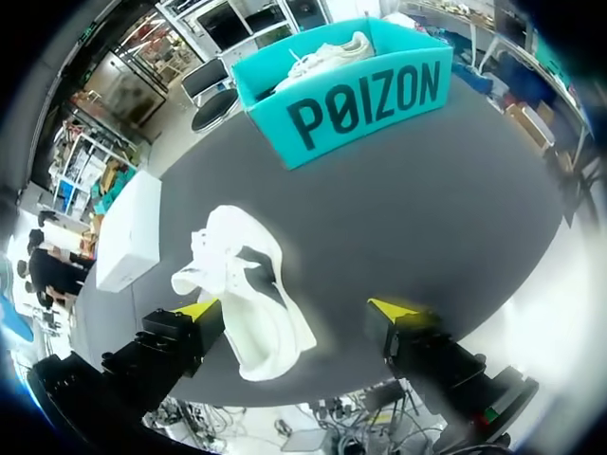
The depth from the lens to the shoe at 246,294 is 23 centimetres.
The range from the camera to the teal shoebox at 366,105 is 27 centimetres.
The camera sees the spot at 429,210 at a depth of 26 centimetres.
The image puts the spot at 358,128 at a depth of 31 centimetres.
